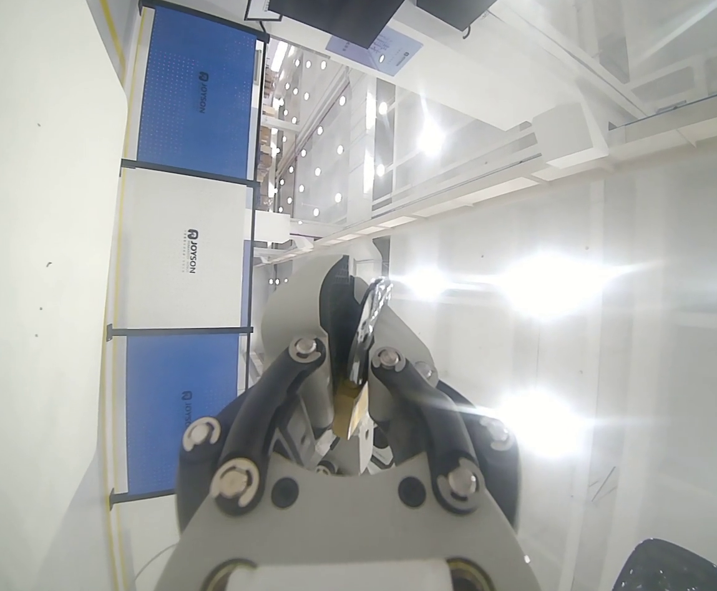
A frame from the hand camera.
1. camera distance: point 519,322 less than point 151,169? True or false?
False.
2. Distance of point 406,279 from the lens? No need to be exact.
23 ft.
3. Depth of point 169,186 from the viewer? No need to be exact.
8 ft.
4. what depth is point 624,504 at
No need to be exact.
12 ft.
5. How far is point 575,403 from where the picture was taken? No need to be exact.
14 ft.
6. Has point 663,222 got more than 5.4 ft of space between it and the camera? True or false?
True.
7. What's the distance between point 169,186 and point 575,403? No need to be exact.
19 ft.
